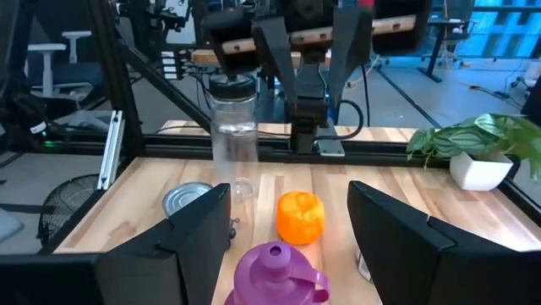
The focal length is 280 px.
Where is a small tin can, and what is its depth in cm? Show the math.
Location: (188, 191)
Edges: (163, 207), (201, 182)
Span in the image = sqrt((201 - 163)^2 + (207 - 182)^2) = 45 px
Actual span: about 7.2 cm
Depth = focal length * actual span / span in the image = 280 * 7.2 / 45 = 44.8 cm
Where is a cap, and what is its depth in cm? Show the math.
Location: (230, 88)
Edges: (209, 87), (255, 87)
Span in the image = 255 - 209 = 46 px
Actual span: about 6.5 cm
Depth = focal length * actual span / span in the image = 280 * 6.5 / 46 = 39.6 cm
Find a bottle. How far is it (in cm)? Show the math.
Location: (276, 278)
Edges: (235, 273), (322, 273)
Span in the image = 322 - 235 = 87 px
Actual span: about 4.8 cm
Depth = focal length * actual span / span in the image = 280 * 4.8 / 87 = 15.4 cm
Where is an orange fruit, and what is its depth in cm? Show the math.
Location: (301, 212)
Edges: (300, 191), (300, 244)
Span in the image = 244 - 191 = 53 px
Actual span: about 7.3 cm
Depth = focal length * actual span / span in the image = 280 * 7.3 / 53 = 38.6 cm
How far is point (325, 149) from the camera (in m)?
0.582
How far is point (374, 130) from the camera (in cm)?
69.8
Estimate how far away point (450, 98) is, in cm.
332.7
